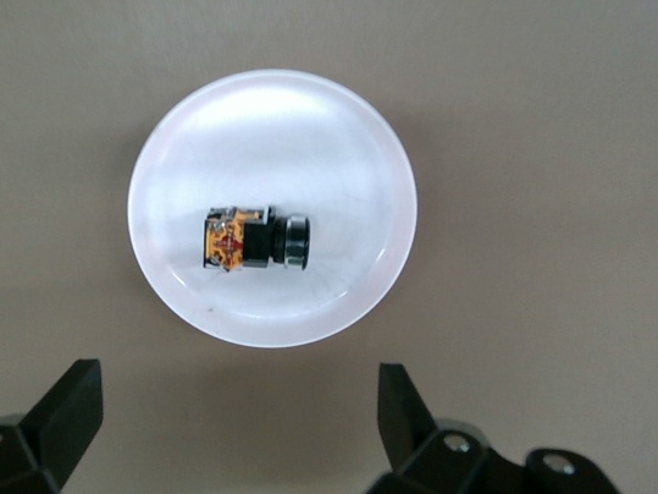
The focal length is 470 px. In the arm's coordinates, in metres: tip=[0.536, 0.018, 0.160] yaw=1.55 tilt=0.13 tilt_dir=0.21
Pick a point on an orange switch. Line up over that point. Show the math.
Orange switch: at (255, 239)
Spot straight below the gripper: (249, 247)
Error right in the picture ≈ 0.005 m
Error up in the picture ≈ 0.005 m
Picture right, in the arm's axes = (cos(yaw), sin(yaw)) = (cos(1.55), sin(1.55)) = (0.021, 1.000)
Picture up, in the arm's axes = (-sin(yaw), cos(yaw)) = (-1.000, 0.021)
Move = error right * picture right + error up * picture up = 0.005 * (0.021, 1.000) + 0.005 * (-1.000, 0.021) = (-0.005, 0.005) m
Target = tip + move = (0.536, 0.018) + (-0.005, 0.005) = (0.531, 0.023) m
Distance to move = sqrt((-0.005)^2 + 0.005^2) = 0.007 m
Lined up already (within 0.02 m)? 0.007 < 0.02, so yes
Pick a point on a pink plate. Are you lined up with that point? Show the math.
Pink plate: at (274, 141)
Spot straight below the gripper: (249, 247)
Error right in the picture ≈ 0.018 m
Error up in the picture ≈ 0.062 m
Picture right, in the arm's axes = (cos(yaw), sin(yaw)) = (cos(1.55), sin(1.55)) = (0.021, 1.000)
Picture up, in the arm's axes = (-sin(yaw), cos(yaw)) = (-1.000, 0.021)
Move = error right * picture right + error up * picture up = 0.018 * (0.021, 1.000) + 0.062 * (-1.000, 0.021) = (-0.062, 0.019) m
Target = tip + move = (0.536, 0.018) + (-0.062, 0.019) = (0.474, 0.037) m
Distance to move = sqrt((-0.062)^2 + 0.019^2) = 0.065 m
Lined up (within 0.02 m)? 0.065 >= 0.02, so no
